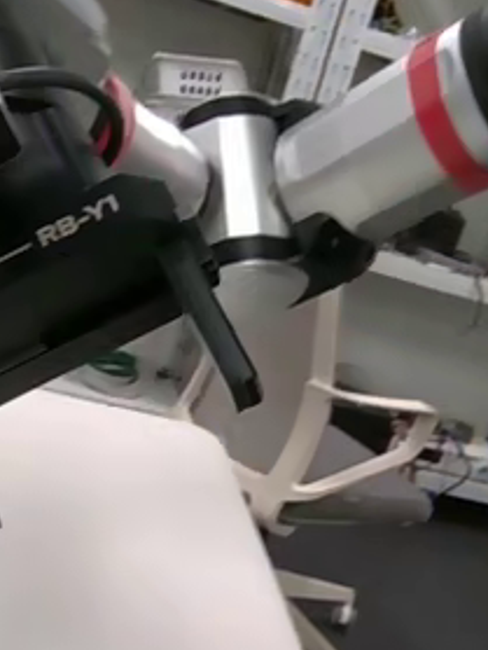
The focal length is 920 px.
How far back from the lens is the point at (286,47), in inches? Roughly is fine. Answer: Roughly 112 in.
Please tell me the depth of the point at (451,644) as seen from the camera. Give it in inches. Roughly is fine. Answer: Close to 104 in.
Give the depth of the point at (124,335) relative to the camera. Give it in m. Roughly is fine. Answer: Roughly 0.34 m.
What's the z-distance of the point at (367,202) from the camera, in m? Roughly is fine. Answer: I'd estimate 0.57 m.
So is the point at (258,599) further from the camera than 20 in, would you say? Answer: Yes.
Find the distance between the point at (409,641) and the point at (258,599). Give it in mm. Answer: That's roughly 1970 mm.
